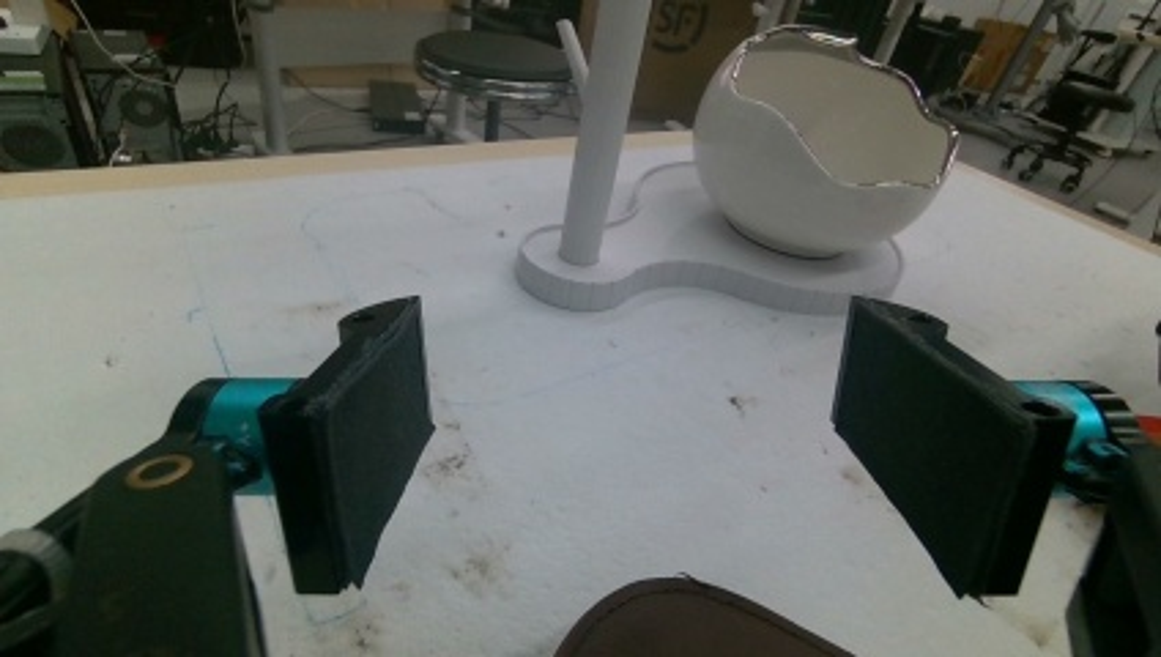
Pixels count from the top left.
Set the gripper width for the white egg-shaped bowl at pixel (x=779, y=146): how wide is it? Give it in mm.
127mm
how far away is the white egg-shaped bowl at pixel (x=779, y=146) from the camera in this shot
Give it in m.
0.285m
